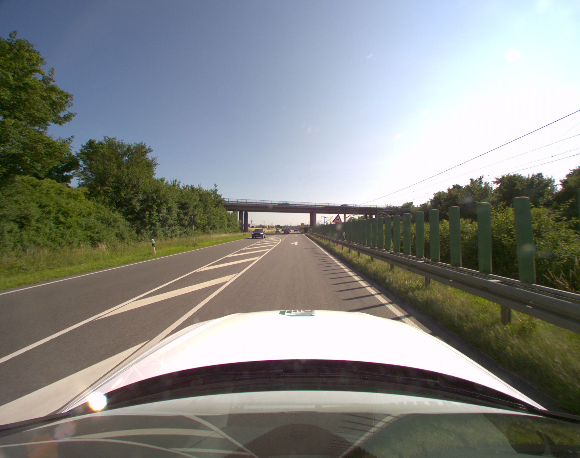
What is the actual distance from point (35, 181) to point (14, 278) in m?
8.57

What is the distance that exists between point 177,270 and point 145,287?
245cm

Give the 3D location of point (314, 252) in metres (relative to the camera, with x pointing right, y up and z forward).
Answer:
(1.26, -1.54, 13.53)

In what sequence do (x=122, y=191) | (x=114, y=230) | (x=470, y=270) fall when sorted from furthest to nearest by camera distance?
(x=122, y=191) → (x=114, y=230) → (x=470, y=270)

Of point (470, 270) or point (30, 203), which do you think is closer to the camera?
point (470, 270)

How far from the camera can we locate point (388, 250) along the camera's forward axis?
25.1 ft

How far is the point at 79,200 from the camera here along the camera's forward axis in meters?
14.8

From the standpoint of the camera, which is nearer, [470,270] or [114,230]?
[470,270]

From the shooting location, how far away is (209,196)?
33.0 metres

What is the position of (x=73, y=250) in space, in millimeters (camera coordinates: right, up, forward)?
(-11778, -1204, 11575)

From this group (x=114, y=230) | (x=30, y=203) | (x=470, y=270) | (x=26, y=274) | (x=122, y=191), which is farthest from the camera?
(x=122, y=191)

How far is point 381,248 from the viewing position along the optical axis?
8.26 m

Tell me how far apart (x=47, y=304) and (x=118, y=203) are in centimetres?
1629

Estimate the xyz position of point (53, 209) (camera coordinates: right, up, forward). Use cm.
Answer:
(-1270, 93, 1147)

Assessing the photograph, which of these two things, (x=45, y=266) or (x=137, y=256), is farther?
(x=137, y=256)

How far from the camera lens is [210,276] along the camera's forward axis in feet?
22.9

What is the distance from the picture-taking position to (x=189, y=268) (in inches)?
337

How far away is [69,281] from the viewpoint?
264 inches

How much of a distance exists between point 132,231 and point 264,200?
44107mm

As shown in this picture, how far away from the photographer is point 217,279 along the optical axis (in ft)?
21.8

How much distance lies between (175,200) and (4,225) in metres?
12.9

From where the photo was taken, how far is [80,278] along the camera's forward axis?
23.2 ft

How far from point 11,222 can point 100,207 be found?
215 inches
